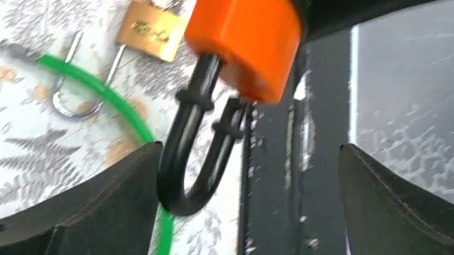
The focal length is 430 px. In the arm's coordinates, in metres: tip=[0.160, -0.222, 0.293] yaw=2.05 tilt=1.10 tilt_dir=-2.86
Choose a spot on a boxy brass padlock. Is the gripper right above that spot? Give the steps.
Boxy brass padlock: pixel (152, 31)
Spot straight below the gripper: (148, 169)
Gap right in the picture ≈ -0.006 m
Gap up in the picture ≈ 0.131 m
Picture right, in the arm's axes = (cos(yaw), sin(yaw)) = (cos(2.05), sin(2.05)) = (-0.461, 0.887)
Picture up, in the arm's axes = (-sin(yaw), cos(yaw)) = (-0.887, -0.461)
Move = gap right * picture right + gap up * picture up = -0.006 * (-0.461, 0.887) + 0.131 * (-0.887, -0.461) = (-0.113, -0.066) m
New position = tip + move = (0.160, -0.222) + (-0.113, -0.066) = (0.047, -0.288) m
Distance to move = sqrt((-0.113)^2 + (-0.066)^2) = 0.131 m
Lined up (within 0.02 m)? 0.131 >= 0.02, so no
